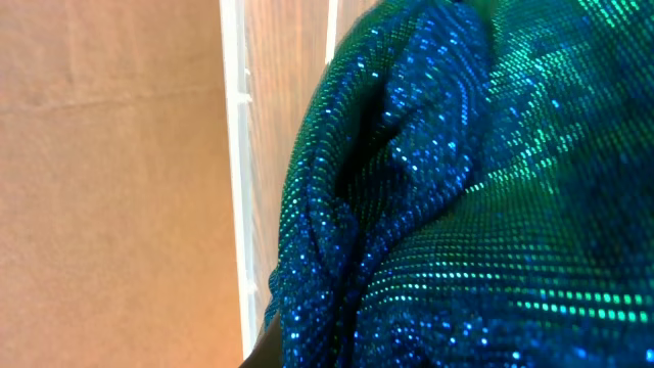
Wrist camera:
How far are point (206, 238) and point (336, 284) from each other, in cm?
31.2 cm
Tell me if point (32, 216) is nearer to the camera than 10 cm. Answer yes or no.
no
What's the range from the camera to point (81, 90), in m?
0.223 m
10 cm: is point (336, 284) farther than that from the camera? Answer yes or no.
no
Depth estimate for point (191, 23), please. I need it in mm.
265 mm
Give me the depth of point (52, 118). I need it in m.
0.216 m
